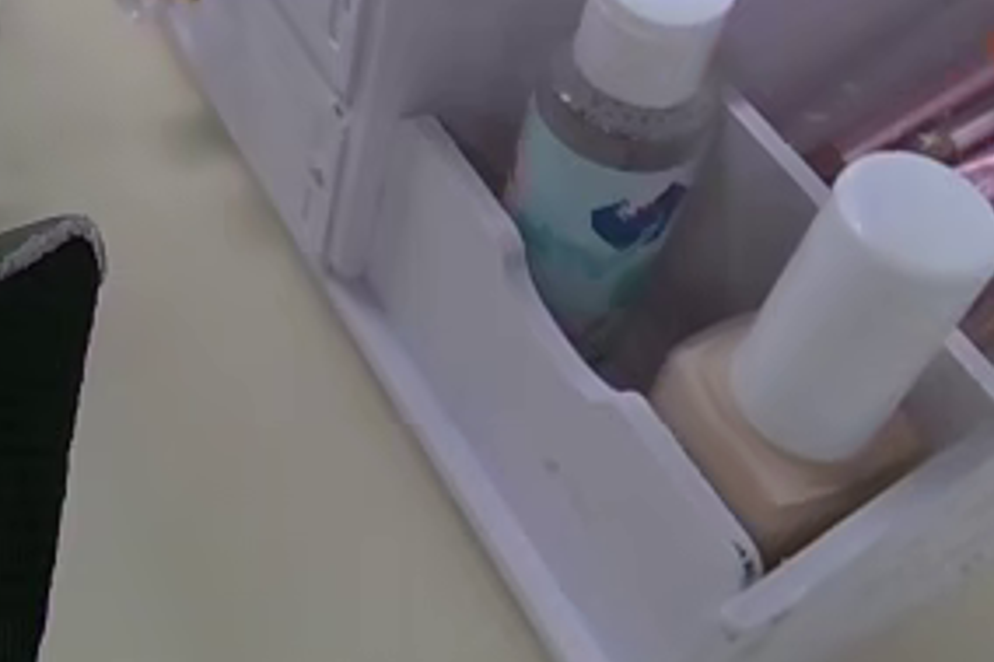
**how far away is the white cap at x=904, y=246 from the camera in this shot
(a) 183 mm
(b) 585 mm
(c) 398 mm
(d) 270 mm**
a

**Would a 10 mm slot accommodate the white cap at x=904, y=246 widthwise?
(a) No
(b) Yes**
a

